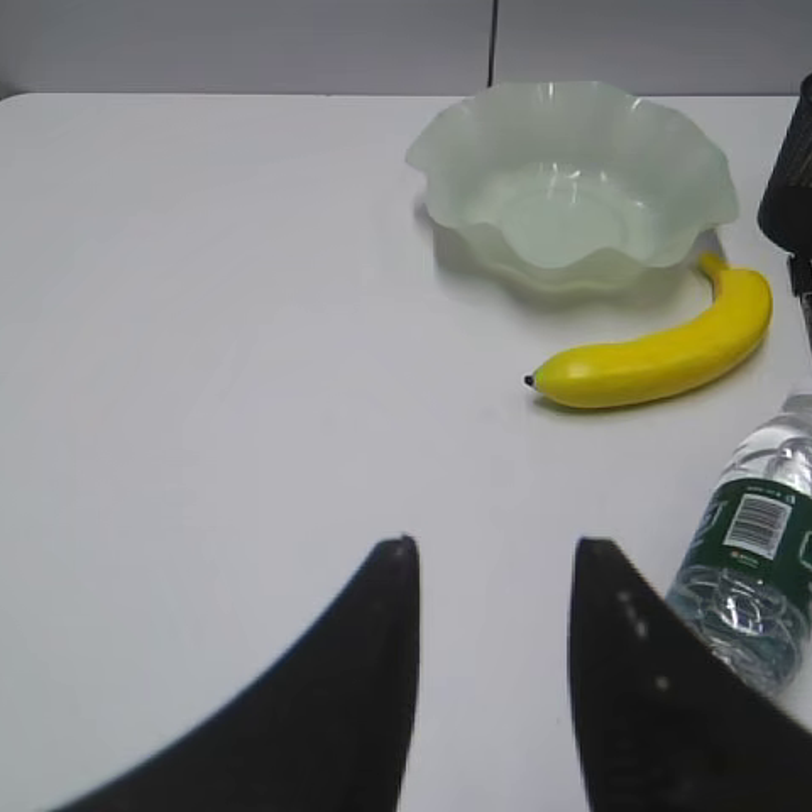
### What's the along-axis gap between the gripper tips and the barcode?
8.4 inches.

### Quick one: lateral offset from the jaws to the banana?
Right 4.0 inches.

### The barcode, left or right of the fingertips, and how much?
Right 4.6 inches.

